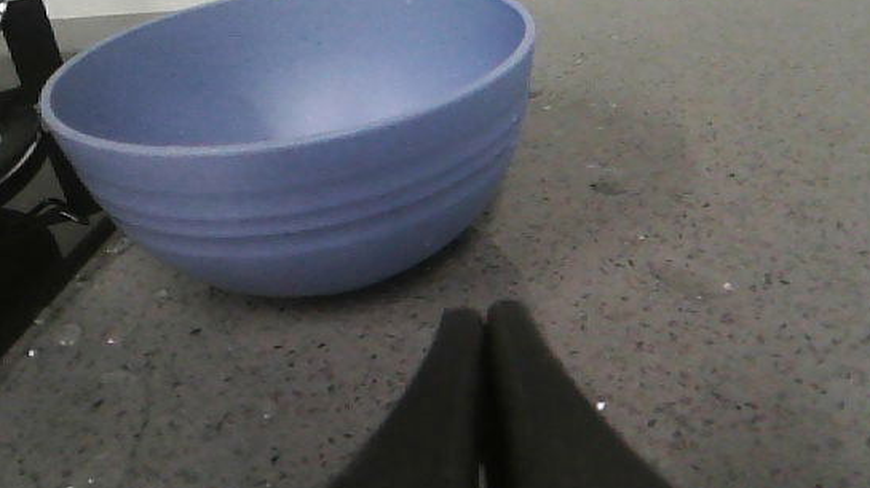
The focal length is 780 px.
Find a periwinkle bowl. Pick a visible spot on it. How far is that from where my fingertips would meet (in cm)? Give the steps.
Where the fingertips would meet: at (494, 362), depth ≈ 11.7 cm
Periwinkle bowl: at (262, 163), depth ≈ 18.4 cm
Ahead = object depth - fingertip depth = 18.4 - 11.7 = 6.7 cm
Right of the fingertips ≈ -5.4 cm
Down from the fingertips ≈ -2.9 cm
Straight-line distance = √(ahead² + right² + down²) = √(6.7² + (-5.4)² + (-2.9)²) = 9.1 cm
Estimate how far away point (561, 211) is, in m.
0.282
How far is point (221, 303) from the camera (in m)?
0.252
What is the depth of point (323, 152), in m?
0.185
